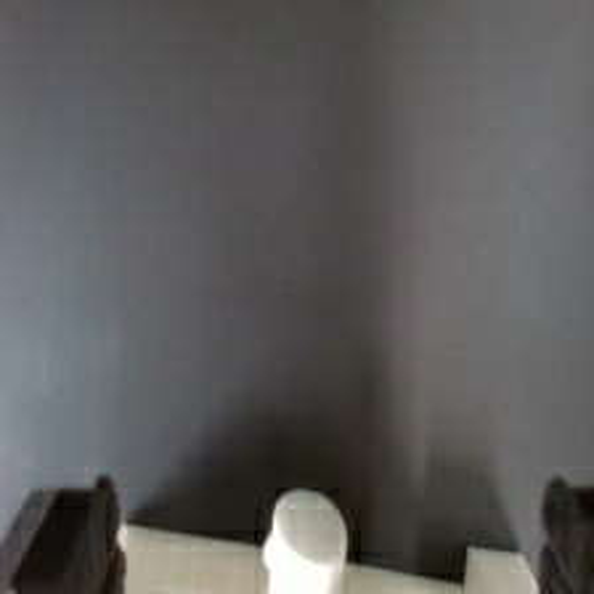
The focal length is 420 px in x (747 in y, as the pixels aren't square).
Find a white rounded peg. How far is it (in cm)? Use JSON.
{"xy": [306, 539], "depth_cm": 11.2}
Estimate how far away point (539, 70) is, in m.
0.128
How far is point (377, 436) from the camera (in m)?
0.144
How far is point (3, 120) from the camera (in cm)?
12.5
